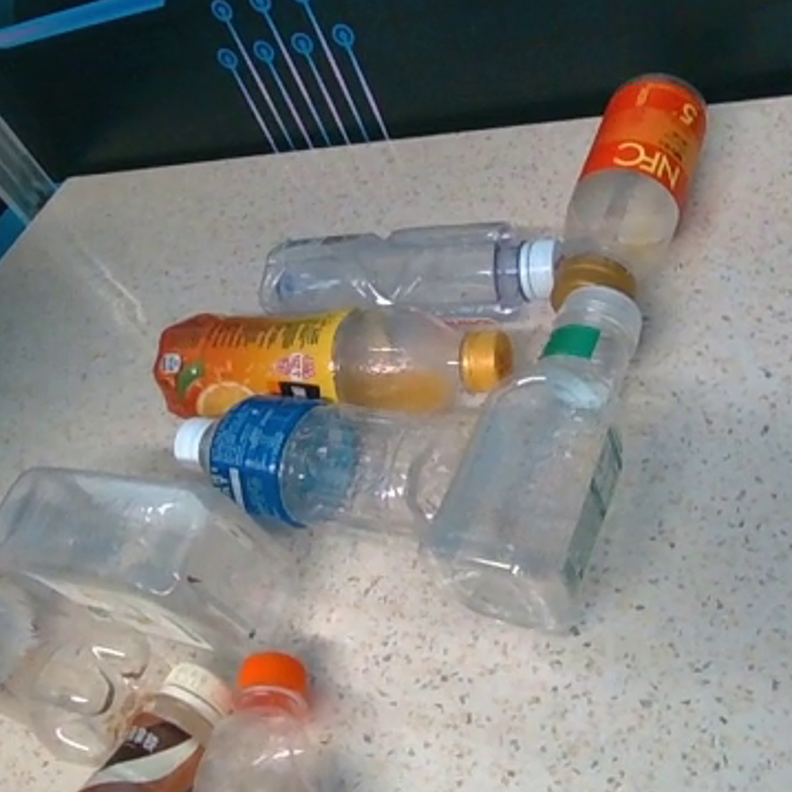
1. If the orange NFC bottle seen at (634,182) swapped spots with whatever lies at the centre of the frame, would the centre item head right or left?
right
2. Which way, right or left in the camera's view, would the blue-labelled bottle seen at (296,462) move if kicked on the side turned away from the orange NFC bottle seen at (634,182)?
right
